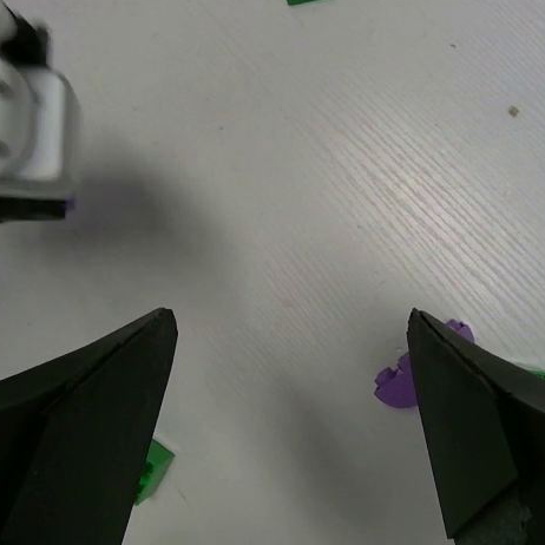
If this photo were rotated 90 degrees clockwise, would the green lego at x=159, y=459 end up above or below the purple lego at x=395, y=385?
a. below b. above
b
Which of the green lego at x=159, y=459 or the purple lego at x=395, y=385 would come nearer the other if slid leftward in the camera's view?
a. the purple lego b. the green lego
a
